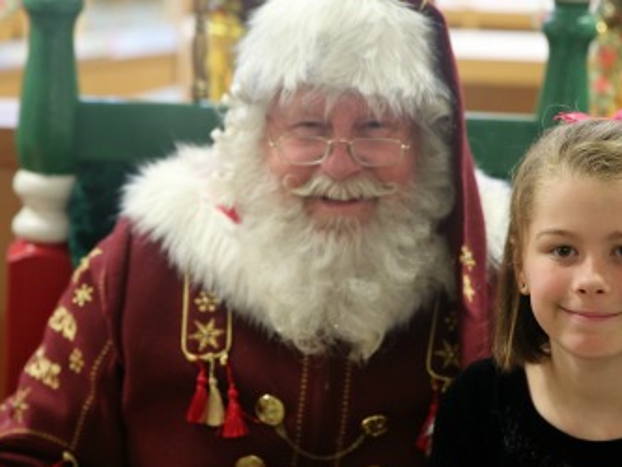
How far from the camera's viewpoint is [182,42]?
405 cm

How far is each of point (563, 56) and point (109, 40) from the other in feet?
9.66

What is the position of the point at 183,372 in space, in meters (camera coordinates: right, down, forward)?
(-0.15, 0.16, 1.67)

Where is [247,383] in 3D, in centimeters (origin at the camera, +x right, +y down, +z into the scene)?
(-7, 18, 166)

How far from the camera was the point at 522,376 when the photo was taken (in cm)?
148

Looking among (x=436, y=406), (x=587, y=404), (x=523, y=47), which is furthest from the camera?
(x=523, y=47)

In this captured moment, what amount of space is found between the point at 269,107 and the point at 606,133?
0.44m

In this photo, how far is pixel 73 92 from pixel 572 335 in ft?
2.70

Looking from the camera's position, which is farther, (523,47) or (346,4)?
(523,47)

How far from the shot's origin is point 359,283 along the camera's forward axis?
5.28ft

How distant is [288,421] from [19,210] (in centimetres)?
73

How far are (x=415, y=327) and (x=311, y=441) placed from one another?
18cm

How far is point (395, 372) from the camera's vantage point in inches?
65.2

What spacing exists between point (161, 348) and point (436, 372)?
325 millimetres

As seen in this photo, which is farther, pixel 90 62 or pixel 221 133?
pixel 90 62

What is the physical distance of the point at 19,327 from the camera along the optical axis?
6.22ft

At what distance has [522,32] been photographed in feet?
12.8

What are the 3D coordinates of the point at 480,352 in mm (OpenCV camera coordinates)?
(194, 135, 1607)

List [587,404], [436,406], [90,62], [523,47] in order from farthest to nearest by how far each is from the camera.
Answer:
[90,62] > [523,47] > [436,406] > [587,404]

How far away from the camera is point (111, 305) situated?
5.53ft

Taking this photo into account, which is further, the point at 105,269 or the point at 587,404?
the point at 105,269

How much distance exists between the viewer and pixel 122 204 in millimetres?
1832

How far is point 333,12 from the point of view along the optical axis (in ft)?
5.16
